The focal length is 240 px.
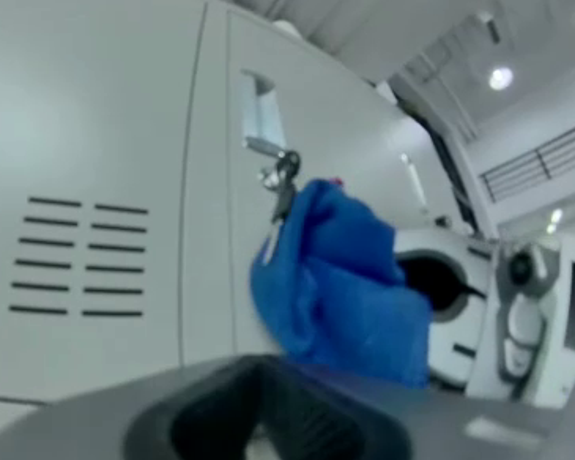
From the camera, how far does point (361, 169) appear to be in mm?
277

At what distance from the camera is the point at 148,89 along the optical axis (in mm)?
144

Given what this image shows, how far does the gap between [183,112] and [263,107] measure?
8.4 cm

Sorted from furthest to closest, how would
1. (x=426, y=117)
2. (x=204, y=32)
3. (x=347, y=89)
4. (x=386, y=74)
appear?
1. (x=426, y=117)
2. (x=386, y=74)
3. (x=347, y=89)
4. (x=204, y=32)

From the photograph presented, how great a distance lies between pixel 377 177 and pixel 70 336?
0.326 meters

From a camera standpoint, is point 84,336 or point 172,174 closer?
point 84,336

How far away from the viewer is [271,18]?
1.103m

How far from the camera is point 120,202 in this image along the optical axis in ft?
0.362

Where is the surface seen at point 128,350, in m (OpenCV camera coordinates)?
(-0.074, 0.058, 0.090)

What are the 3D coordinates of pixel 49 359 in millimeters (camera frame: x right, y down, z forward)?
(-104, 58, 66)

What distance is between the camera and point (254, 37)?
0.258 metres

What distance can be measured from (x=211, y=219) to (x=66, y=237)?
82 mm

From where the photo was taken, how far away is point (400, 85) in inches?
142.05

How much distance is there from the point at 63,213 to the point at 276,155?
0.517 ft

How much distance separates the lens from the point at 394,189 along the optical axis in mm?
316

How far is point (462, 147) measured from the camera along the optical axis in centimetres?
491.9

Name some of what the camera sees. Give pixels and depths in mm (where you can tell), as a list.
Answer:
- louvred door [33,148]
- cloth [342,282]: 117 mm
